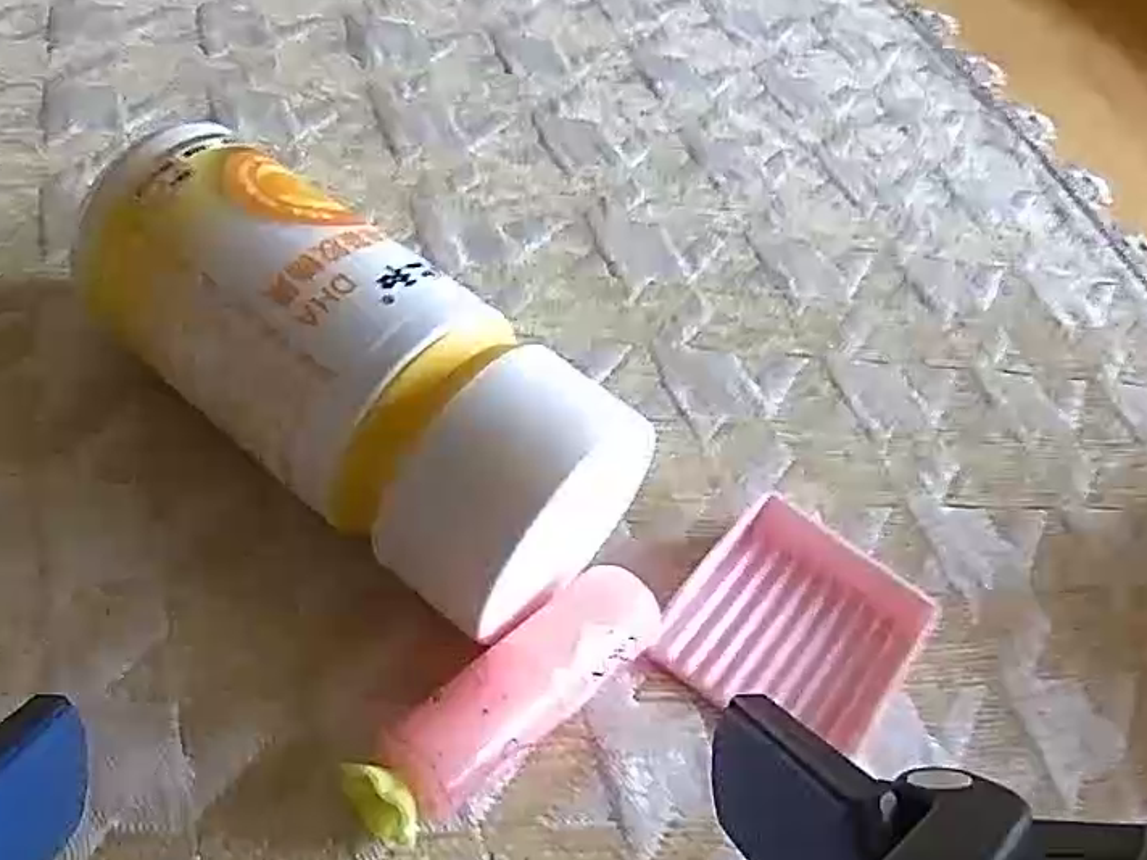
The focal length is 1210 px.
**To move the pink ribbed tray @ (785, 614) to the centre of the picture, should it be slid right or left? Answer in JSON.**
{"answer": "left"}

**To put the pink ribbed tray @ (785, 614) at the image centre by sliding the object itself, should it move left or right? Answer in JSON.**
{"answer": "left"}

